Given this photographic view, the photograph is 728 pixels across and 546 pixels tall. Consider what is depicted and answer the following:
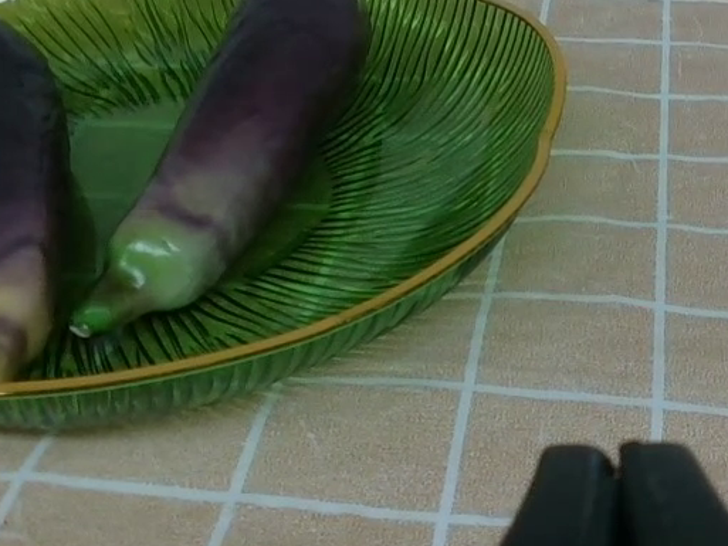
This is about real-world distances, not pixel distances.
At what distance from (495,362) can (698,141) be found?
0.127 m

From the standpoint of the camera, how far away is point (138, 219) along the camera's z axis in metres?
0.352

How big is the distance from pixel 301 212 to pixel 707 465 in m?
0.153

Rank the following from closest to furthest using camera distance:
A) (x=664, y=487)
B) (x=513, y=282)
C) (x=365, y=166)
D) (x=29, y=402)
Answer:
(x=664, y=487) → (x=29, y=402) → (x=513, y=282) → (x=365, y=166)

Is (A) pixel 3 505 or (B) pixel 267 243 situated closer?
(A) pixel 3 505

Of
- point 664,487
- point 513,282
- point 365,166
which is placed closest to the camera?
point 664,487

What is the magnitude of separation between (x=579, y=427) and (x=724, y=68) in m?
0.193

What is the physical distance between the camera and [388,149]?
42.0cm

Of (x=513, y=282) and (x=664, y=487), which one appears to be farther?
(x=513, y=282)

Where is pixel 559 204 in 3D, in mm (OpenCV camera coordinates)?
(59, -21, 391)

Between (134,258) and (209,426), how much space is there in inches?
2.00

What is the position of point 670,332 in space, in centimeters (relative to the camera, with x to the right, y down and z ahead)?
(8.2, 1.6, 34.1)

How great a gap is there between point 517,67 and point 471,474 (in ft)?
0.495

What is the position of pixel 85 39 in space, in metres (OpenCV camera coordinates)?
(-0.094, -0.081, 0.460)

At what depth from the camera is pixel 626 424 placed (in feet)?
1.034

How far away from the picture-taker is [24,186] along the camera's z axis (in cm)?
35.7

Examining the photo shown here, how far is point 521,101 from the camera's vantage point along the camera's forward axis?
0.397 m

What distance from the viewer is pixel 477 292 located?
1.179 feet

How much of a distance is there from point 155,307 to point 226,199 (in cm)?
3.5

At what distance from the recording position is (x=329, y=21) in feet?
1.358

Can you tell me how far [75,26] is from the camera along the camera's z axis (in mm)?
459

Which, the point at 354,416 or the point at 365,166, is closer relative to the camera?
the point at 354,416

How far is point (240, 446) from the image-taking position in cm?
32.1
